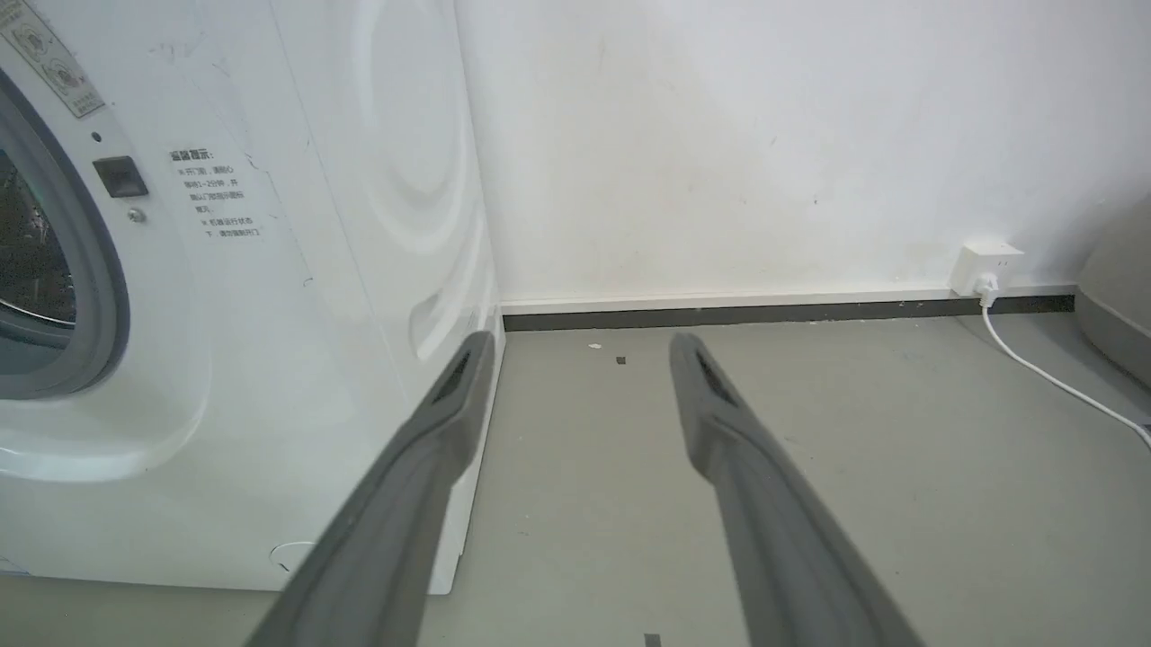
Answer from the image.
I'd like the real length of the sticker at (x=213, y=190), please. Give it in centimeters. 4.7 cm
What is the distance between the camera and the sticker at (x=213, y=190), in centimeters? 21.7 cm
